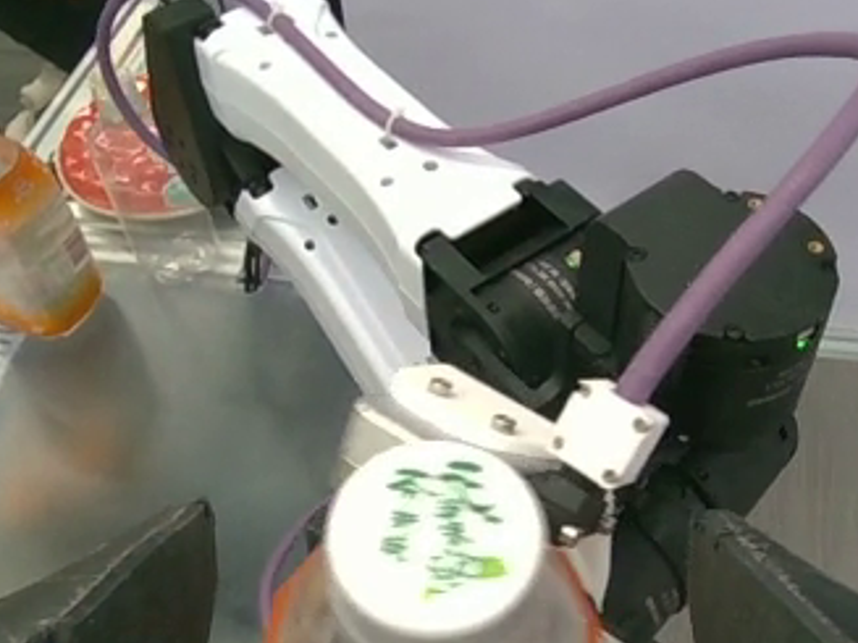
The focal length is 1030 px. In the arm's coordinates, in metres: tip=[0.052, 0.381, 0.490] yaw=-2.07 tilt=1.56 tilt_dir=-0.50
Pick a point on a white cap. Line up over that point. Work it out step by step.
White cap: at (436, 541)
Spot straight below the gripper: (446, 526)
Gap right in the image ~ -0.001 m
Gap up in the image ~ -0.009 m
Image right, in the arm's axes = (cos(yaw), sin(yaw)) = (cos(-2.07), sin(-2.07)) = (-0.479, -0.878)
Image up, in the arm's axes = (-sin(yaw), cos(yaw)) = (0.878, -0.479)
Move = gap right * image right + gap up * image up = -0.001 * (-0.479, -0.878) + (-0.009) * (0.878, -0.479) = (-0.007, 0.005) m
Goal = tip + move = (0.052, 0.381) + (-0.007, 0.005) = (0.045, 0.386) m
Length of the move = sqrt((-0.007)**2 + 0.005**2) = 0.009 m
Lined up before the move (within 0.02 m)? 0.009 < 0.02, so yes
